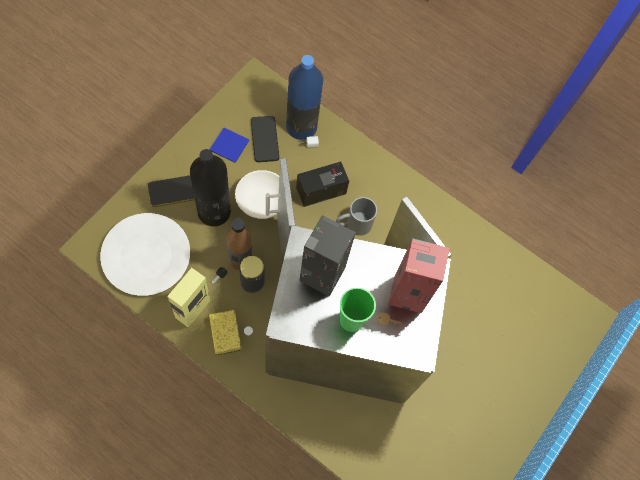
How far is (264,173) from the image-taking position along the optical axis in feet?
6.66

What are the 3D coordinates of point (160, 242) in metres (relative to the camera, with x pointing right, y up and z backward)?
(-0.413, -0.006, -1.972)

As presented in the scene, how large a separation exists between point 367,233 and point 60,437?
1.22 meters

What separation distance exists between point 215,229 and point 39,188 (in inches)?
41.55

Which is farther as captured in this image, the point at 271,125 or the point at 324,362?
the point at 271,125

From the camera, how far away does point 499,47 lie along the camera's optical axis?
3.12 metres

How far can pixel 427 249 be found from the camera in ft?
4.65

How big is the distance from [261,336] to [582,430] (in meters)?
1.27

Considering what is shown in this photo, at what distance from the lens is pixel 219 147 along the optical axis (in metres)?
2.09

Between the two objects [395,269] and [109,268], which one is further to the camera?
[109,268]

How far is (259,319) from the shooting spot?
75.48 inches

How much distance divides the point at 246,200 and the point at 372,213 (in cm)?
33.7

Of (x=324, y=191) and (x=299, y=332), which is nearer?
(x=299, y=332)

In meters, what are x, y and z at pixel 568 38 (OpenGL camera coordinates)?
(1.032, 0.837, -3.163)

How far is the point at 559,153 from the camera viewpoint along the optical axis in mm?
2950

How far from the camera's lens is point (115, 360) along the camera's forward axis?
99.48 inches

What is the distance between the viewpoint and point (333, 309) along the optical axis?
5.167ft

